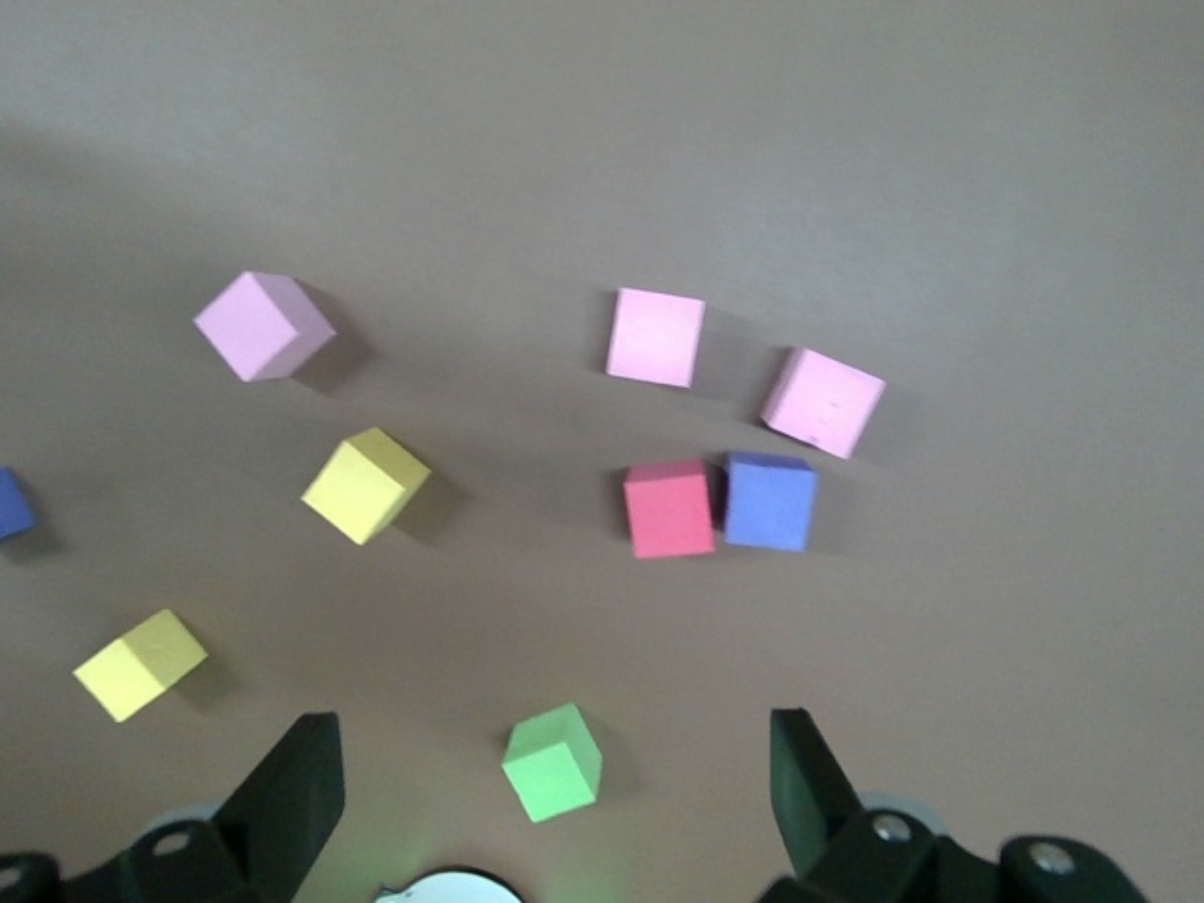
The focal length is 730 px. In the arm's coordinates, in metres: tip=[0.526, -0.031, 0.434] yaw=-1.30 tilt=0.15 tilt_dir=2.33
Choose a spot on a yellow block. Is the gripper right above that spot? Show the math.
Yellow block: at (369, 478)
Spot straight below the gripper: (660, 427)
Error right in the image ≈ -0.221 m
Error up in the image ≈ -0.032 m
Image right, in the arm's axes = (cos(yaw), sin(yaw)) = (cos(-1.30), sin(-1.30)) = (0.267, -0.964)
Image up, in the arm's axes = (-sin(yaw), cos(yaw)) = (0.964, 0.267)
Move = error right · image right + error up · image up = -0.221 · (0.267, -0.964) + (-0.032) · (0.964, 0.267) = (-0.090, 0.204) m
Goal = tip + move = (0.526, -0.031) + (-0.090, 0.204) = (0.436, 0.173) m
Distance to move = √((-0.090)² + 0.204²) = 0.223 m
Lined up (within 0.02 m)? 0.223 ≥ 0.02, so no
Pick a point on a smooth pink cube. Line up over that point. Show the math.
Smooth pink cube: at (821, 403)
Spot straight below the gripper: (660, 427)
Error right in the image ≈ 0.117 m
Error up in the image ≈ 0.027 m
Image right, in the arm's axes = (cos(yaw), sin(yaw)) = (cos(-1.30), sin(-1.30)) = (0.267, -0.964)
Image up, in the arm's axes = (-sin(yaw), cos(yaw)) = (0.964, 0.267)
Move = error right · image right + error up · image up = 0.117 · (0.267, -0.964) + 0.027 · (0.964, 0.267) = (0.057, -0.106) m
Goal = tip + move = (0.526, -0.031) + (0.057, -0.106) = (0.583, -0.137) m
Distance to move = √(0.057² + (-0.106)²) = 0.120 m
Already lined up (within 0.02 m)? 0.120 ≥ 0.02, so no
